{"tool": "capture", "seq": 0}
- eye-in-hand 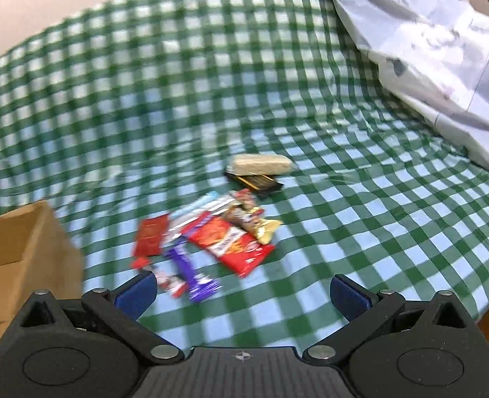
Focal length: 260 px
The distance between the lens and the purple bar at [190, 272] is 31.9 cm.
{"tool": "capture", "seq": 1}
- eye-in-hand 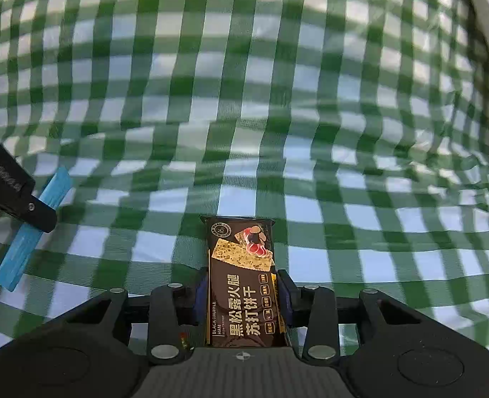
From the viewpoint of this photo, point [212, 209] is 21.9 cm away.
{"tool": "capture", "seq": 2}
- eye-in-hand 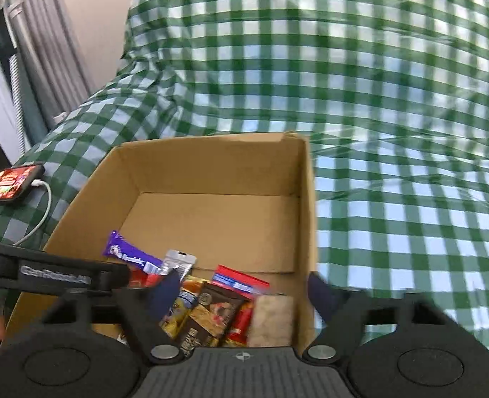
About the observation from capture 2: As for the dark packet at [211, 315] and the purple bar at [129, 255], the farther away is the purple bar.
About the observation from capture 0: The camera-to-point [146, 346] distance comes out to 5.7 cm.
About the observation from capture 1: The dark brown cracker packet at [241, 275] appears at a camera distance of 13.1 cm.
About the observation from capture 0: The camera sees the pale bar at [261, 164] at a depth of 47.6 cm.
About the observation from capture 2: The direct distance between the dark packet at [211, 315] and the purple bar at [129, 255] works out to 13.4 cm.
